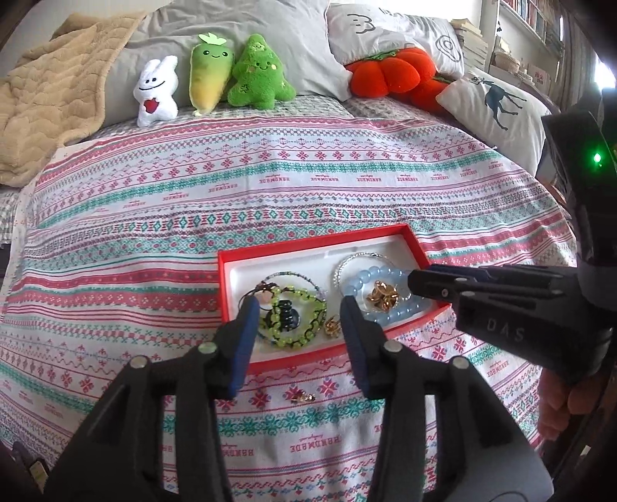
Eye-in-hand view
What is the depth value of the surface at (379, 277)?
20.1 centimetres from the camera.

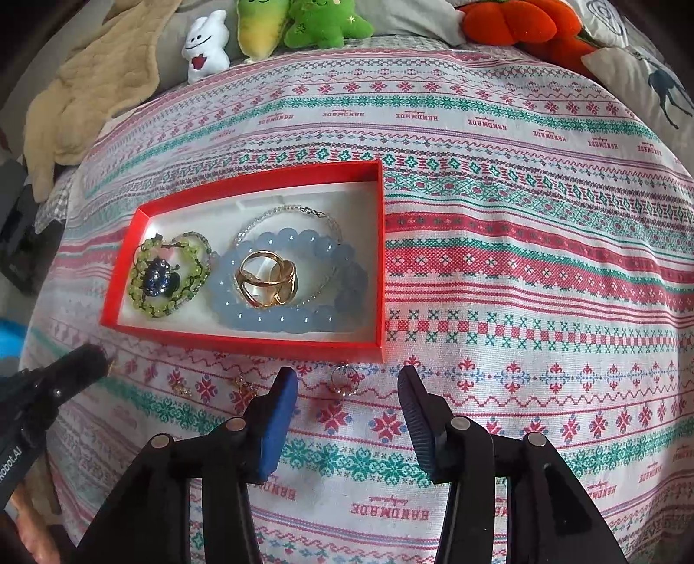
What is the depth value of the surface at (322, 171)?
12.9 centimetres from the camera.

